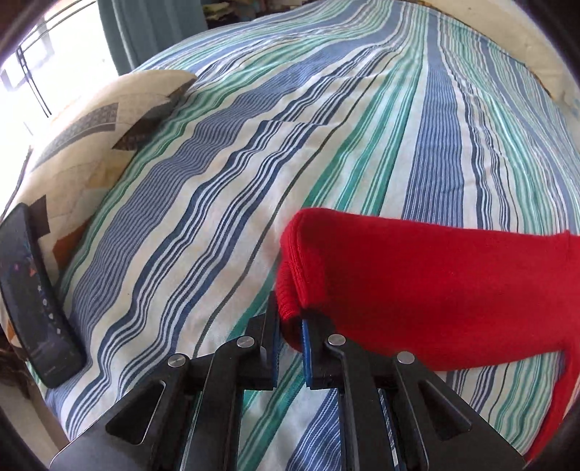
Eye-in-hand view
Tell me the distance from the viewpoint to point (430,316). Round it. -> around 4 in
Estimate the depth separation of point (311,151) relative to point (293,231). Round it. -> around 2 in
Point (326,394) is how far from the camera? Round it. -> around 3 in
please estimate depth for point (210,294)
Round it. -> around 4 in
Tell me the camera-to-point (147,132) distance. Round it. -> around 7 in
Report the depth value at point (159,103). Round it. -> around 6 in
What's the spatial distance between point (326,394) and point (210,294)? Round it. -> around 3 in
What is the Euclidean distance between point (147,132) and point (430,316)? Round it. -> around 11 in
